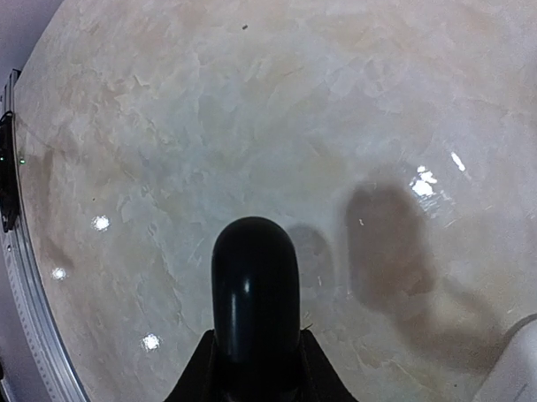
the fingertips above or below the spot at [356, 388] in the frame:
above
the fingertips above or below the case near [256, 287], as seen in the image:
below
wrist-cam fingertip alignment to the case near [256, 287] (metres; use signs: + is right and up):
-0.001, 0.036
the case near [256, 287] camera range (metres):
0.070
